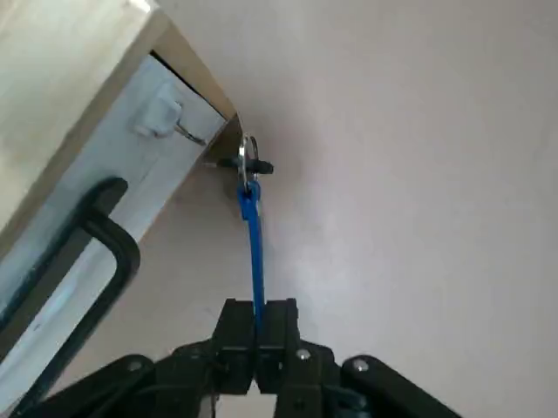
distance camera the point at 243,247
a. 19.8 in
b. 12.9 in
b.
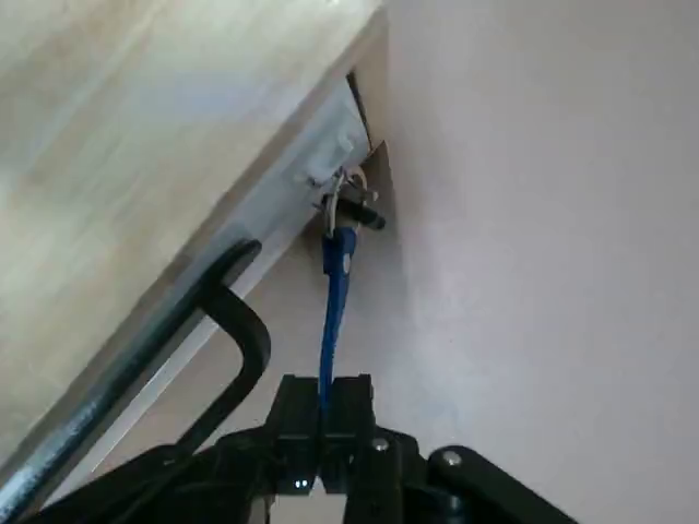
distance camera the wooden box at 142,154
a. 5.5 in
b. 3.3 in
b.
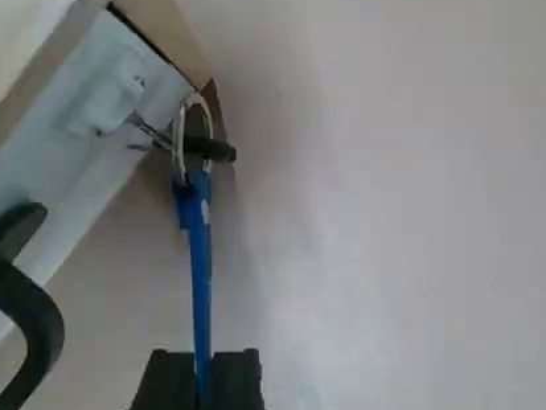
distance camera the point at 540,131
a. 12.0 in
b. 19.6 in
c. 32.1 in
a.
